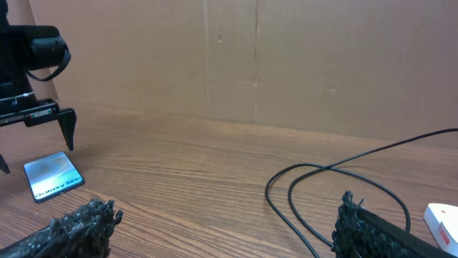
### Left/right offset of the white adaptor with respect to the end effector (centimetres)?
Roughly 28.3 cm right for the white adaptor.

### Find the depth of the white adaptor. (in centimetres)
About 30.6 cm.

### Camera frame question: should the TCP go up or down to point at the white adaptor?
Looks like down.

